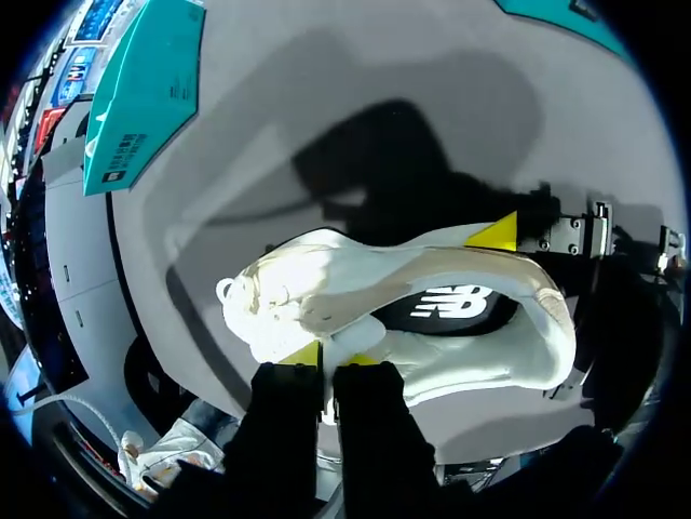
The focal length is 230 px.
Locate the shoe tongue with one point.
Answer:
(361,336)

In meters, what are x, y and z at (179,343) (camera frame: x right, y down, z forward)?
(-0.378, 0.202, 0.425)

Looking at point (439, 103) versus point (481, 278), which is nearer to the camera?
point (481, 278)

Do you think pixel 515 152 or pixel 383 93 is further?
pixel 383 93

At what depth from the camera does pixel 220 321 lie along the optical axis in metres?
0.31

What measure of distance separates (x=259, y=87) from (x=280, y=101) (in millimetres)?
42

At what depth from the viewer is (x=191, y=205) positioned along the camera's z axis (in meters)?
0.28

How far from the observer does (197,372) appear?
432 millimetres

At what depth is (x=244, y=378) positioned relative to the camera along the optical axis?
0.34m

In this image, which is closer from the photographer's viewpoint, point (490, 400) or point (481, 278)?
point (481, 278)

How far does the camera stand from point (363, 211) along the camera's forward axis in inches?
7.46

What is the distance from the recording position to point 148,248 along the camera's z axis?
37.6cm

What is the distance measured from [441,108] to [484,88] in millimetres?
48

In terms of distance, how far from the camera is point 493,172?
139mm

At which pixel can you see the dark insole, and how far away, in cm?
(449, 305), 14.1 cm

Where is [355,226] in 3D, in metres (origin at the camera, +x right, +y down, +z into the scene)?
(0.015, -0.028, 0.195)

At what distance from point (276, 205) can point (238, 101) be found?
147 mm

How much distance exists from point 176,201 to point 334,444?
49.0 cm

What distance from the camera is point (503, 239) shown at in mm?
101
